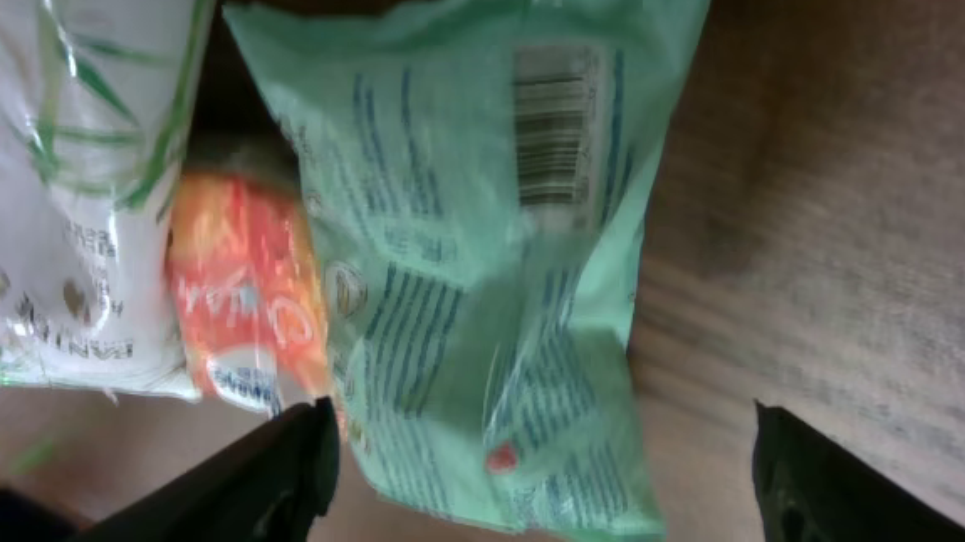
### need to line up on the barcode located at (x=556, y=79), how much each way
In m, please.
Jog 0.004 metres to the right and 0.059 metres up.

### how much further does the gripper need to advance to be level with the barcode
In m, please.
Approx. 0.008 metres.

